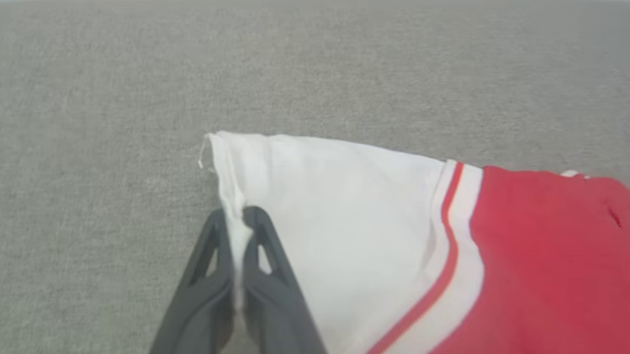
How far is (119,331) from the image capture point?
0.548 feet

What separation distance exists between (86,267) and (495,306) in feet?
0.614

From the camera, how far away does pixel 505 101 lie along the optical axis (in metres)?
0.289

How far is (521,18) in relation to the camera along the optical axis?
0.366 metres

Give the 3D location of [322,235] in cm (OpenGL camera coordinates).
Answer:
(0.3, -2.6, -18.7)

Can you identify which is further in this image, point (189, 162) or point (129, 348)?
point (189, 162)

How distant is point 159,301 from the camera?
177 millimetres

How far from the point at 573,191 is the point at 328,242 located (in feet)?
0.477

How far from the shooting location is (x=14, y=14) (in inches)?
11.75

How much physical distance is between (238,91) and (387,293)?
15.3cm

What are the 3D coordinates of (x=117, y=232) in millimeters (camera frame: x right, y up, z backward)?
(-97, -27, -193)

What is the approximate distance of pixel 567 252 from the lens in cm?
21.6

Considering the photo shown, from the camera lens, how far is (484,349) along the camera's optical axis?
0.180 m

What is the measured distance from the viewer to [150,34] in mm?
293

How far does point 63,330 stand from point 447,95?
258 mm

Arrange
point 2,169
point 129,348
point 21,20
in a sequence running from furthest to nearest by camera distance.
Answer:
point 21,20 → point 2,169 → point 129,348

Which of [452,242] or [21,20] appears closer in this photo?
[452,242]

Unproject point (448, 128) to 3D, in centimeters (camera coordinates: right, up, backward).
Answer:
(8.0, 2.9, -26.6)

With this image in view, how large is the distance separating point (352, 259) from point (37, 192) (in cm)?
16.5

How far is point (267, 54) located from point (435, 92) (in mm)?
116

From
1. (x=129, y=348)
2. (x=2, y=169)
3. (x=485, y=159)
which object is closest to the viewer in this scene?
(x=129, y=348)

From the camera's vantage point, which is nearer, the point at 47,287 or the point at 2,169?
the point at 47,287

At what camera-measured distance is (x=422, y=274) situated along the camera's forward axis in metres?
0.194
